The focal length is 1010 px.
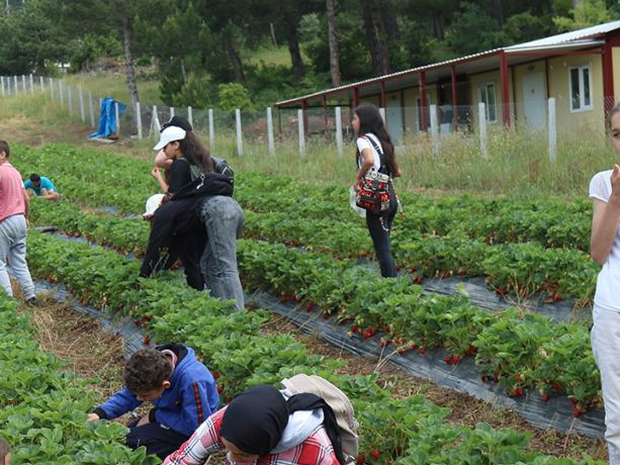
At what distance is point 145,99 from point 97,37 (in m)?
13.4

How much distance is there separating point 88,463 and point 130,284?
13.6 ft

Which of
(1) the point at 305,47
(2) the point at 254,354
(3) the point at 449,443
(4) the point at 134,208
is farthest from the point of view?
(1) the point at 305,47

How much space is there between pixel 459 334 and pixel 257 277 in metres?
3.06

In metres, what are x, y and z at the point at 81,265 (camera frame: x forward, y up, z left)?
(9.77, -0.32, 2.24)

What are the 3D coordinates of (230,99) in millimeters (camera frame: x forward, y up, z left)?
(35573, 4666, 2823)

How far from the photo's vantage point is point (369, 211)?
8.58 metres

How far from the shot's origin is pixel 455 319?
7001 mm

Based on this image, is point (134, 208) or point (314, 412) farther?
point (134, 208)

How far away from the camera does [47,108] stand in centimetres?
3724

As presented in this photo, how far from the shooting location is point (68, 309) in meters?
9.75

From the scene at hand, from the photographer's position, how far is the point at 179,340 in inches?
276

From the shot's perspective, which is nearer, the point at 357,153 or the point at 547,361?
the point at 547,361

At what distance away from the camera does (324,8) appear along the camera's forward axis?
4555 centimetres

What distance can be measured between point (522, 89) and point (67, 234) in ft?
54.3

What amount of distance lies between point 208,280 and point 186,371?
313 centimetres

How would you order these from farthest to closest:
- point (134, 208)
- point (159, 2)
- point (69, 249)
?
point (159, 2), point (134, 208), point (69, 249)

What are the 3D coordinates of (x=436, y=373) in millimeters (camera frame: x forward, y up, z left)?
(7063, -979, -870)

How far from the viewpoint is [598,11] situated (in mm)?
33957

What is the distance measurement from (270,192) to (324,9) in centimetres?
3124

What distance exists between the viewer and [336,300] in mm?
8300

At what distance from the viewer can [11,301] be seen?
8.31 m

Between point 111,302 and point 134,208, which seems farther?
point 134,208
